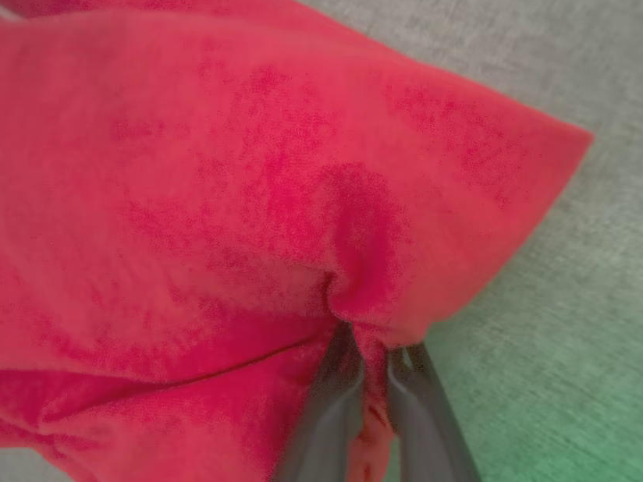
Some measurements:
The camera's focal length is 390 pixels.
Camera-to-pixel (463, 61) range? Tell me briefly.
I'd estimate 92mm.
the camera and pixel (545, 23) less than 50mm apart? (yes/no)
No
is pixel (636, 414) more distant from the lens than pixel (4, 453)
(yes/no)
No
How far does the camera sit from pixel (355, 19)? Tell me briefly.
103mm, roughly.
How far from the camera would you say pixel (565, 112) is? Tell me briefly.
Estimated at 83mm.
Give the 3D distance separating pixel (636, 414) and pixel (4, 453). Tell me briefly.
approx 212mm
Judging from the image, how far is pixel (559, 78) from pixel (545, 23)? Tell me briefly.
It comes to 15mm.
